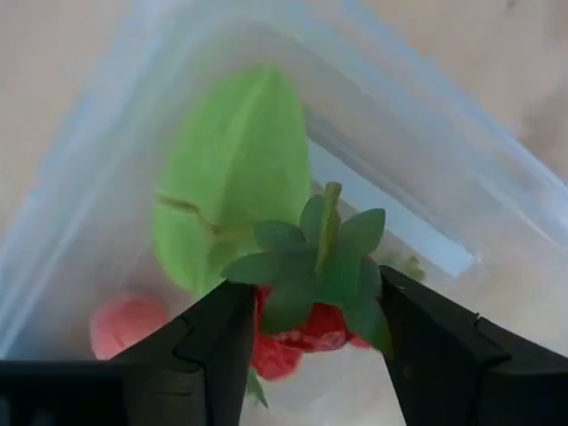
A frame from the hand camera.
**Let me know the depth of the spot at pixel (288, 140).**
0.104 metres

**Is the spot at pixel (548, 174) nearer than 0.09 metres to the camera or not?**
No

